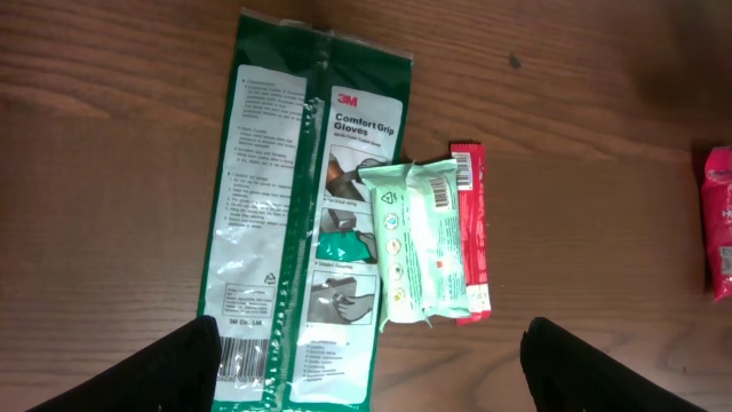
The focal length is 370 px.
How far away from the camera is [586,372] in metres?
0.068

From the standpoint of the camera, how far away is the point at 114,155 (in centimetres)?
25.2

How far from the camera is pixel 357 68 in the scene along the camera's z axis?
0.292 metres

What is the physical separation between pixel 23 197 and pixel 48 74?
8.2cm

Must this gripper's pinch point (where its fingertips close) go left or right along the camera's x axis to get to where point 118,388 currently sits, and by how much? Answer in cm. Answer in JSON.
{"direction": "left", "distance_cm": 4.1}

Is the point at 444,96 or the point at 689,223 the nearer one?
the point at 444,96

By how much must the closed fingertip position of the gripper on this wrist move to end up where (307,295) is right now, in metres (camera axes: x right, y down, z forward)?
(-0.045, 0.032, 0.180)

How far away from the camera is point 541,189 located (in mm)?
349

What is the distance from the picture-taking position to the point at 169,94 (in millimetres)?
262

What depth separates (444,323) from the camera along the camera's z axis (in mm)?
322

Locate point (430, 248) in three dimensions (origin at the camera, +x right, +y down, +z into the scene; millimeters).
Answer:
(48, 33, 292)

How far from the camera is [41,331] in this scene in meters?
0.241

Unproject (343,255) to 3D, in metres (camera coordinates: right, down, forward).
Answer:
(-0.019, 0.037, 0.281)

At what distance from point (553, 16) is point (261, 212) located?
327mm

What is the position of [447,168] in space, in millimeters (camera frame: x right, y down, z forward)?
(65, -31, 308)

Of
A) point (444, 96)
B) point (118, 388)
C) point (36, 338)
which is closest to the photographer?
point (118, 388)

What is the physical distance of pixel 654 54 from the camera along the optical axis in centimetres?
38.9

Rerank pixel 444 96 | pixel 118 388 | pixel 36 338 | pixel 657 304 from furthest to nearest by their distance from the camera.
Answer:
1. pixel 657 304
2. pixel 444 96
3. pixel 36 338
4. pixel 118 388

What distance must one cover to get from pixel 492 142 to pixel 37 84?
1.122 ft

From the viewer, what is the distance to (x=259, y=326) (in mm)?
266

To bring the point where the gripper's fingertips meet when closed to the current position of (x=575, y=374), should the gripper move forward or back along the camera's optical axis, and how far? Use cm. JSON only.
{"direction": "back", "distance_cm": 2.4}

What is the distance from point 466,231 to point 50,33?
1.078 ft

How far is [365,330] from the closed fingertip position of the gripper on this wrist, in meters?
0.202

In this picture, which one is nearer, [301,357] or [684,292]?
[301,357]

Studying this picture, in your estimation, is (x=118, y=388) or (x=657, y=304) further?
(x=657, y=304)

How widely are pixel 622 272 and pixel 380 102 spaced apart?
305 mm

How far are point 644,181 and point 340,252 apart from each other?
334mm
